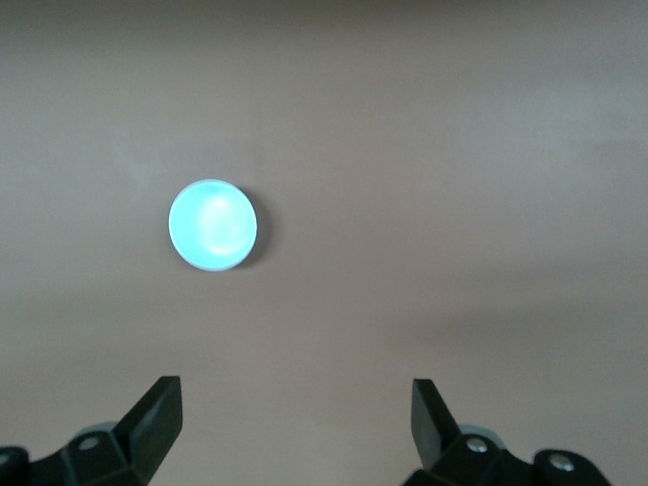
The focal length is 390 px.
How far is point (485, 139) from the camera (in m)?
0.55
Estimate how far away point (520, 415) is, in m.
0.59
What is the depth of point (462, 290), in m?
0.57
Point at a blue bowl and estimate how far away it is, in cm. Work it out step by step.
Location: (213, 218)
Opposite edges: (213, 179), (213, 270)
Size in pixels = 270 - 179 = 91 px
Physical size ~ 12.6 cm
Depth = focal length * physical size / size in pixels = 390 * 12.6 / 91 = 54.0 cm
